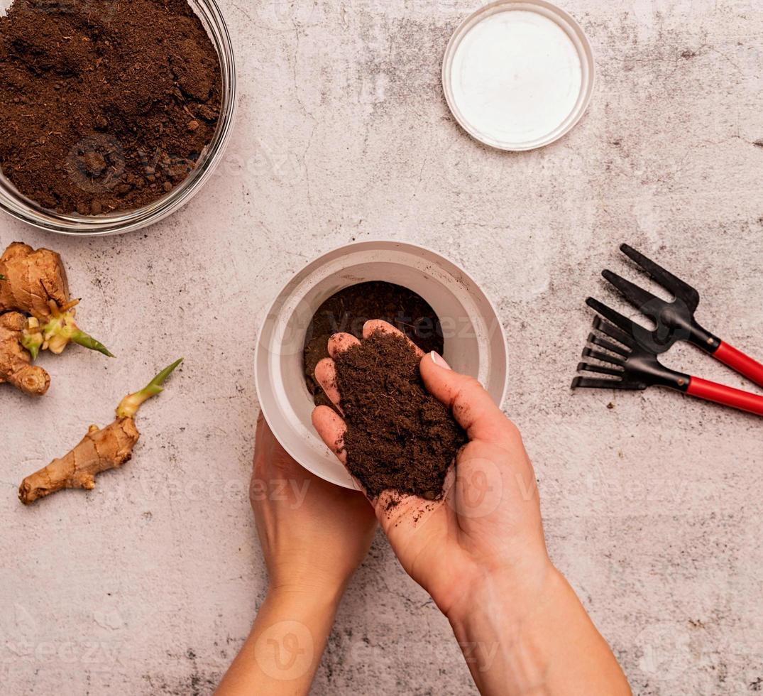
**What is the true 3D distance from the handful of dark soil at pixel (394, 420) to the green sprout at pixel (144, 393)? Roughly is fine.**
approximately 19 cm

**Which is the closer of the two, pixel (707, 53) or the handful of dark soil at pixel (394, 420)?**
the handful of dark soil at pixel (394, 420)

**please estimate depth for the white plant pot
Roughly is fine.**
approximately 49 cm

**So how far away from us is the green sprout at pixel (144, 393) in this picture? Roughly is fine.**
approximately 56 cm

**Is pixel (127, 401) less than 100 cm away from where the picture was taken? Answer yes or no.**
yes

